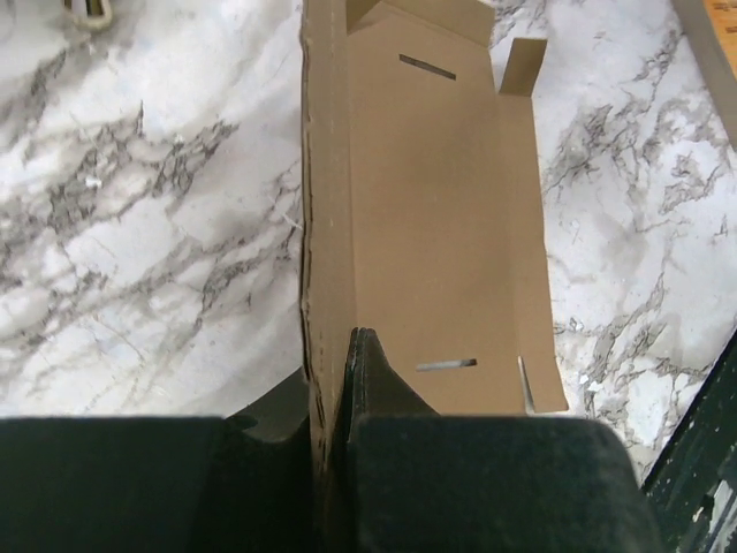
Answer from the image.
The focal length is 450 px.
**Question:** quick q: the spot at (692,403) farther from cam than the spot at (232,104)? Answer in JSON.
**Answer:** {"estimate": true}

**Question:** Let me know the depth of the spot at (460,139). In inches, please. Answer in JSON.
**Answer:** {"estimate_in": 12.0}

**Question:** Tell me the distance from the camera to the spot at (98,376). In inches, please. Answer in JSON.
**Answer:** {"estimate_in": 9.6}

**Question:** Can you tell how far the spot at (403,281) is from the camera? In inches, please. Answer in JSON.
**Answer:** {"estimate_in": 10.6}

